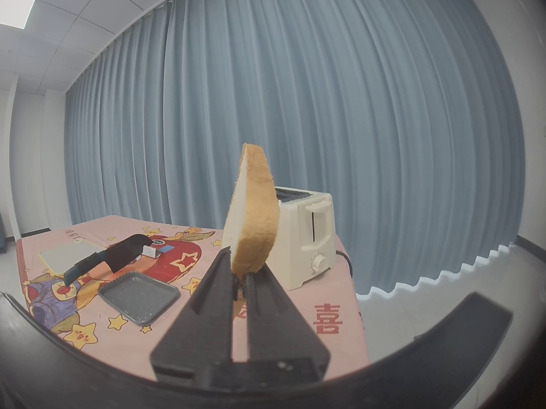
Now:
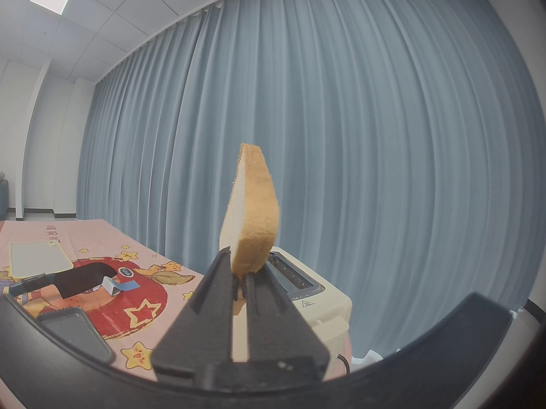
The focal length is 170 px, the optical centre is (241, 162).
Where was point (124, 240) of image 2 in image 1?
[142, 223]
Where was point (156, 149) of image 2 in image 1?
[145, 142]
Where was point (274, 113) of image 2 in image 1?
[251, 91]
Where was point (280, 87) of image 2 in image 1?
[253, 68]
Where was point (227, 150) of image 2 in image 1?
[214, 130]
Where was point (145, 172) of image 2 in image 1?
[139, 166]
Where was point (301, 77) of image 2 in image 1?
[271, 56]
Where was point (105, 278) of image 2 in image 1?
[144, 247]
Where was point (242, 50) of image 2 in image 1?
[214, 38]
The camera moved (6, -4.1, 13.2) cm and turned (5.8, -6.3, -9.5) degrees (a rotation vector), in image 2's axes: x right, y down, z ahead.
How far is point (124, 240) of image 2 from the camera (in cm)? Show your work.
Same point in image 1: (142, 223)
Lens distortion: too large to triangulate
Depth by eye ~ 60.0 cm
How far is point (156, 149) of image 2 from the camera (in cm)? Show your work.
Same point in image 1: (145, 142)
Lens distortion: too large to triangulate
Depth by eye ~ 132.4 cm
